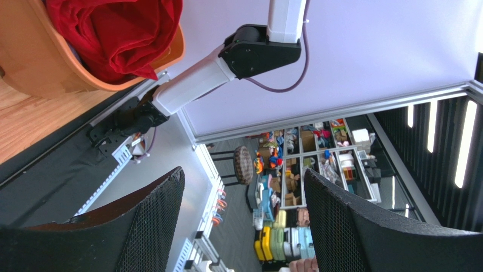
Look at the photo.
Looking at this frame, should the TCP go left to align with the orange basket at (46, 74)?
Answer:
yes
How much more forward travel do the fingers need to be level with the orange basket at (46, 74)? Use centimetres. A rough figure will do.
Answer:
22
